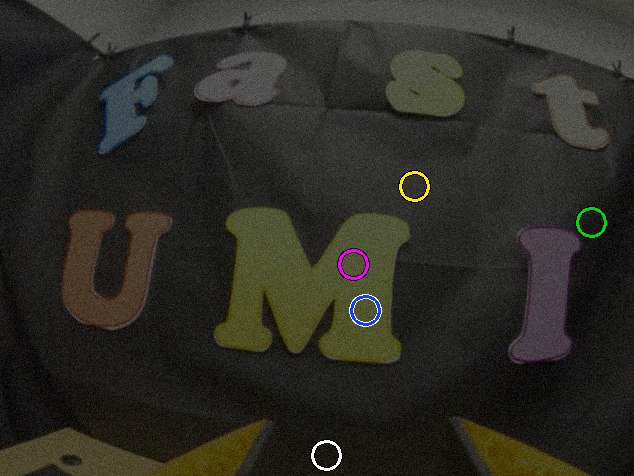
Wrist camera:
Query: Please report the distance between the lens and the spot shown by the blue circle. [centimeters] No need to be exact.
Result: 62
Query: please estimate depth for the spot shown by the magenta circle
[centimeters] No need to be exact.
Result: 65
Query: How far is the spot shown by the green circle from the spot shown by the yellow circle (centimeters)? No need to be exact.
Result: 44
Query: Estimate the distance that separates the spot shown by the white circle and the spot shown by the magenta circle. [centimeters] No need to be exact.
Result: 44
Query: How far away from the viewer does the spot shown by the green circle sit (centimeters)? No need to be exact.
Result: 63
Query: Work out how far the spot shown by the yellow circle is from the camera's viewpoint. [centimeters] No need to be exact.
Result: 70
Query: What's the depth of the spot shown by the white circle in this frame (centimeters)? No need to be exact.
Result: 57
